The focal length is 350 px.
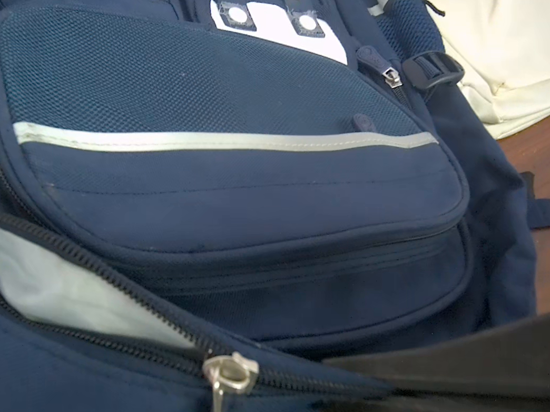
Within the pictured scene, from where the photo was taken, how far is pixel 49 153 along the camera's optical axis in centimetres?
11.4

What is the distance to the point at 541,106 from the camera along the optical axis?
1.299 ft

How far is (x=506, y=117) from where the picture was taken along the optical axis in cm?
37.1

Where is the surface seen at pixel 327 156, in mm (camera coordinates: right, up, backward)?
(23, 21, -181)

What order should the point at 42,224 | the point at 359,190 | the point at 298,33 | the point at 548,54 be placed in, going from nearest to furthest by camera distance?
the point at 42,224 → the point at 359,190 → the point at 298,33 → the point at 548,54

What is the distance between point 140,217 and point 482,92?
343mm

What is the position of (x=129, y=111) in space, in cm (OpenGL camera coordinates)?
(-6.0, 3.6, -13.9)

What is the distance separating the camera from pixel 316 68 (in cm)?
22.3

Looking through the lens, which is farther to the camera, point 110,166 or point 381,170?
point 381,170

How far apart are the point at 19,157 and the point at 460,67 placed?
306 mm

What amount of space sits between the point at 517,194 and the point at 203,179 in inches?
9.05

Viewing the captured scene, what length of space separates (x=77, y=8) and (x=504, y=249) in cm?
27.4

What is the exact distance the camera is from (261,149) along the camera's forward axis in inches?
6.34

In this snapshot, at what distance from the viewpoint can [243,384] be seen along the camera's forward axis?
87 mm

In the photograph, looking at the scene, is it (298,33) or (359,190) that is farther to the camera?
(298,33)

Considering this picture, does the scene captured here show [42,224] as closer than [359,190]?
Yes

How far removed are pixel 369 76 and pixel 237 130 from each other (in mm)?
171

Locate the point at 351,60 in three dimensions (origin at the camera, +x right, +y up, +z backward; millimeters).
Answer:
(52, 99, -288)

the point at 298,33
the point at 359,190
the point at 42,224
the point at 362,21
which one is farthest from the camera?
the point at 362,21

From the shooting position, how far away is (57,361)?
87mm

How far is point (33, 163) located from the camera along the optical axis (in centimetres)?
10.9

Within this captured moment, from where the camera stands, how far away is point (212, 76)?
6.82 inches

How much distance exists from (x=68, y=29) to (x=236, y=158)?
9.0 cm
